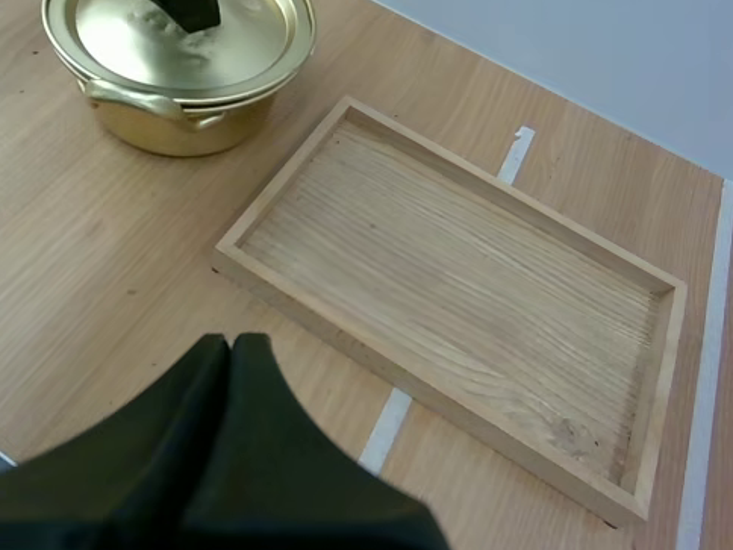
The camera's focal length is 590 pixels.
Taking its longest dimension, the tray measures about 263 millimeters.
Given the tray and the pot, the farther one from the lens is the tray.
